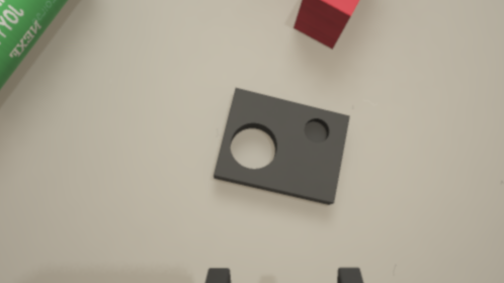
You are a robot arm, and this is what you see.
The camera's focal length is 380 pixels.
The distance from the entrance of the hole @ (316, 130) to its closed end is 0.8 cm.
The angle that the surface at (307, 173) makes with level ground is 0 deg.
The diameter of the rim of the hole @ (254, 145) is 3.1 cm.
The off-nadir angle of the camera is 15 deg.
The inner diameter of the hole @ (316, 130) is 1.7 cm.
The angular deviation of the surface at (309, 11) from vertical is 0 deg.
